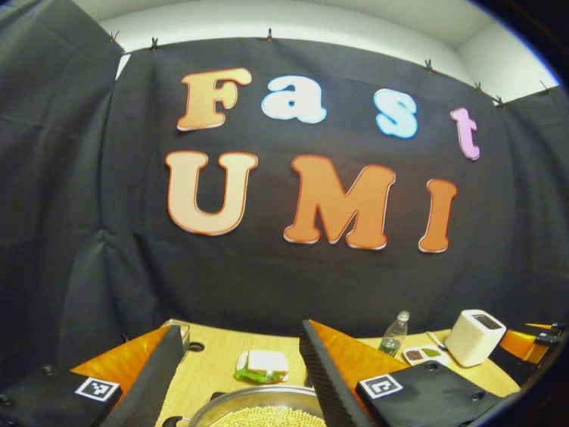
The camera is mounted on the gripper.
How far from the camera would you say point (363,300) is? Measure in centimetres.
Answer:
approx. 80.3 centimetres
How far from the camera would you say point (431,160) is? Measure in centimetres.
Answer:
approx. 81.4 centimetres
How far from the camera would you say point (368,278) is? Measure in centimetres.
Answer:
approx. 80.2 centimetres
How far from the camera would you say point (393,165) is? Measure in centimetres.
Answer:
approx. 80.0 centimetres
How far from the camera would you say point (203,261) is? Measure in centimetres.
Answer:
approx. 76.3 centimetres
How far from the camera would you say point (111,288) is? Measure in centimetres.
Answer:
approx. 70.0 centimetres
